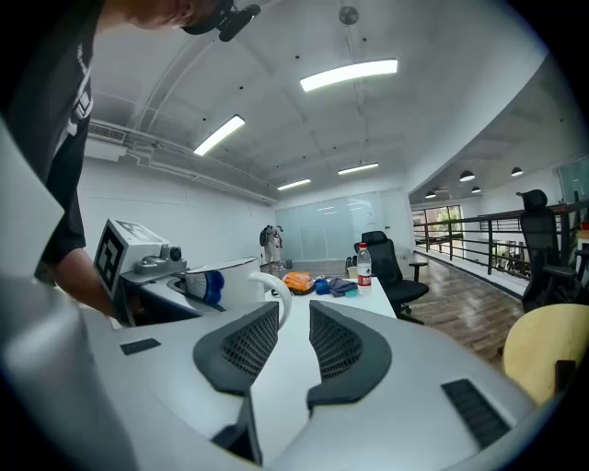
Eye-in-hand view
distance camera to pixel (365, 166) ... 3.74 m
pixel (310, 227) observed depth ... 5.57 m
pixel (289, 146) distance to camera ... 3.91 m
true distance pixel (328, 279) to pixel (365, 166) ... 4.27 m
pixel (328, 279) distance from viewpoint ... 0.77 m
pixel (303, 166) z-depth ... 4.82 m
